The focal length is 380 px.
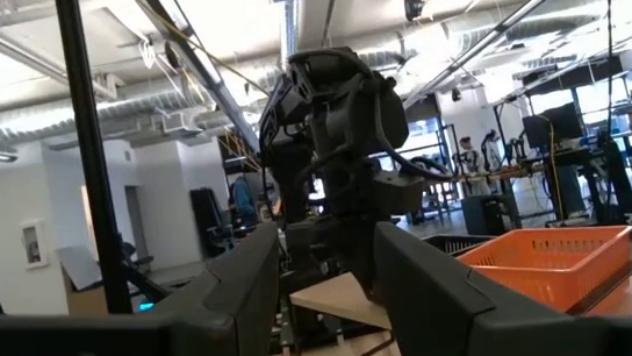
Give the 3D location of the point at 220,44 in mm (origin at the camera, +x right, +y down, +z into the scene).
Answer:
(-956, -1322, 3664)

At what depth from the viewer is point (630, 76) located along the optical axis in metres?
4.511

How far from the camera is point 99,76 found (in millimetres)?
3721

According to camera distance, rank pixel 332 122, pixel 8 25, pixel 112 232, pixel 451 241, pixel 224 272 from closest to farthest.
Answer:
pixel 224 272 < pixel 332 122 < pixel 451 241 < pixel 112 232 < pixel 8 25

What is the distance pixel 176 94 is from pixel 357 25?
7.016ft

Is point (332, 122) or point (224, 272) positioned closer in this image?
point (224, 272)

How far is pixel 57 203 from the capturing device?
440.6 cm

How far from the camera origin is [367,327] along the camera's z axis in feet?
2.529

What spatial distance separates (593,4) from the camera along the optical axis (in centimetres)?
409.9

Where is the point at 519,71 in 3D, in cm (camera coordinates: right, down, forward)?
(256.2, -134.2, 483.8)

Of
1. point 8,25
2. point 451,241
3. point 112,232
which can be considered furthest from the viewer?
point 8,25

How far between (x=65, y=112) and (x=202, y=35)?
5.979 ft

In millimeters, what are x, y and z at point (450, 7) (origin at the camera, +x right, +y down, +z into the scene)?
(1447, -1844, 4105)

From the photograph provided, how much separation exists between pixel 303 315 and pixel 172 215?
4.474m

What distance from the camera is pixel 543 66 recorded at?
4.767 meters

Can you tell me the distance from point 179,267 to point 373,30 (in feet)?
12.184

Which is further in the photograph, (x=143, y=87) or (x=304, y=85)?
(x=143, y=87)

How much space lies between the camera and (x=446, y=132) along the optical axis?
498.0 cm

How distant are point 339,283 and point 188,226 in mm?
4593

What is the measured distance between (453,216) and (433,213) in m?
0.232

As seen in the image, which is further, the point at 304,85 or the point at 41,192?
the point at 41,192

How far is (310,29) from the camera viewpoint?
3918mm

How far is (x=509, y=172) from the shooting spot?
4.124 meters
